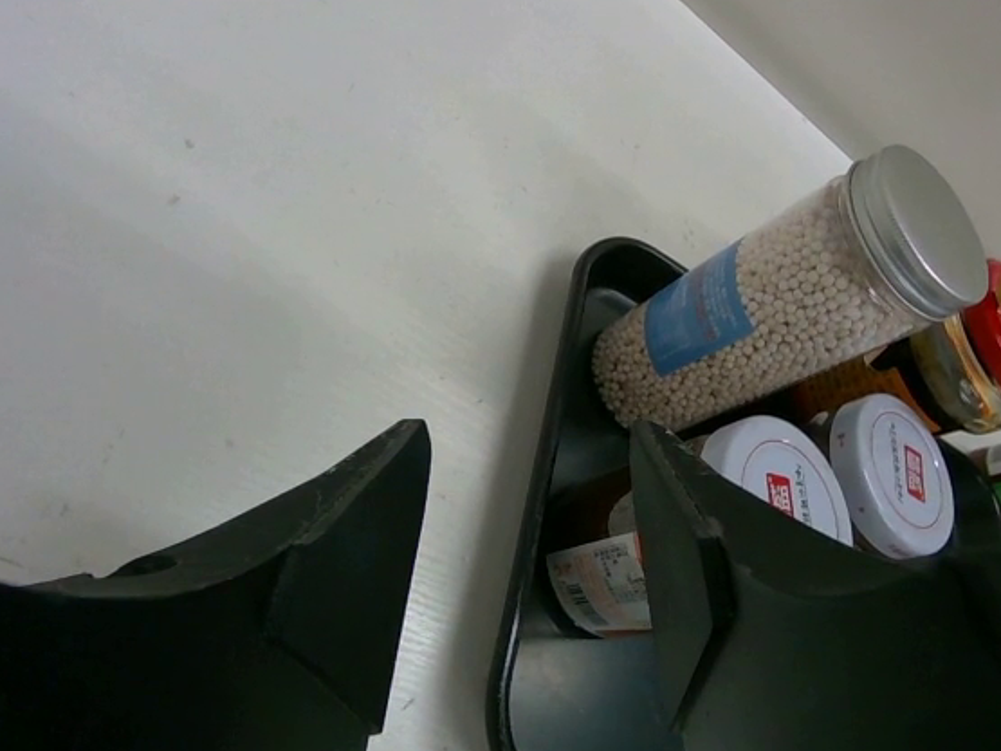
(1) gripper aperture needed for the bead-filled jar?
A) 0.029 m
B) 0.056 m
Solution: B
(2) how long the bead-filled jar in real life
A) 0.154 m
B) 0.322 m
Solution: A
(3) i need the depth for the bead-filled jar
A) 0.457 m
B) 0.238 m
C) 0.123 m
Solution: B
